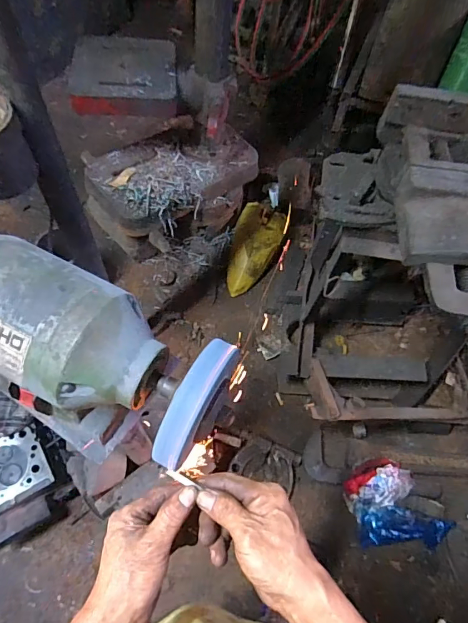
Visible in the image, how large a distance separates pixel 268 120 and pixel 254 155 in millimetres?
641

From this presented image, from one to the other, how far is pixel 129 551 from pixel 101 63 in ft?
4.410

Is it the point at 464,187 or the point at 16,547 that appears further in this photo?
the point at 16,547

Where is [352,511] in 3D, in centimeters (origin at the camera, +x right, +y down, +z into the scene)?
(33.6, 56.7, 119.7)

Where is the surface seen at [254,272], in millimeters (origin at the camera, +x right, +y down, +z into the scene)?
(73, -141, 1518)

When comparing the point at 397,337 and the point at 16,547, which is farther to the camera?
the point at 397,337

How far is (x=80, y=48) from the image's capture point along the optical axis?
1.278 metres

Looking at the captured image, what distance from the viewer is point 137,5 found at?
2.310 meters

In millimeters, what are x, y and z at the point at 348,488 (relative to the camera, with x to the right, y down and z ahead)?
(332, 513, 1221)

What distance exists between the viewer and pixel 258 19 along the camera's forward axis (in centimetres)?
199.2

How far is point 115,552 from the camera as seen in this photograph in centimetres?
35.9

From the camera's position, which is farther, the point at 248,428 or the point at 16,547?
the point at 248,428

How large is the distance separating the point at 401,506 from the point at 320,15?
73.55 inches

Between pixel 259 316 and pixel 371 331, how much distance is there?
40.6cm

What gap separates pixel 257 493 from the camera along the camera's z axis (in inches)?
14.72

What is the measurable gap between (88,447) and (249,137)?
6.258 feet

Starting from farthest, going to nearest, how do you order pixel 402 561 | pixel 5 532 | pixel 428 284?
pixel 402 561
pixel 5 532
pixel 428 284

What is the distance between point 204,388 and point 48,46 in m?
2.471

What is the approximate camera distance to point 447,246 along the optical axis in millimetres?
721

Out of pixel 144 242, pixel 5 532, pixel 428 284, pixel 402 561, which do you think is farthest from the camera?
pixel 144 242

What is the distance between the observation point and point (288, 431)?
4.351 ft

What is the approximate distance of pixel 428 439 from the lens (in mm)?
1316

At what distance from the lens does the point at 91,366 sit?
37.4cm
